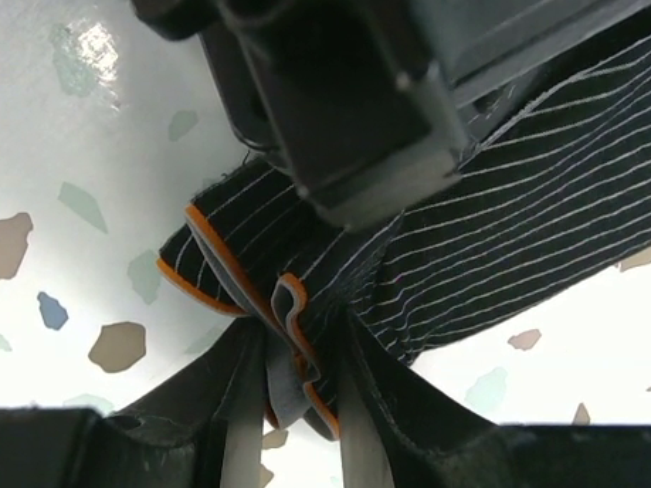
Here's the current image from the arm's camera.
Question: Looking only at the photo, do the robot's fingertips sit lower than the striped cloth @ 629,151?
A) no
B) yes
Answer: B

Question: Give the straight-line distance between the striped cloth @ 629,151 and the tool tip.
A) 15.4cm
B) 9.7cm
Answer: B

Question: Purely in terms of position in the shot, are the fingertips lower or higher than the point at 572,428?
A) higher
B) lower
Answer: A

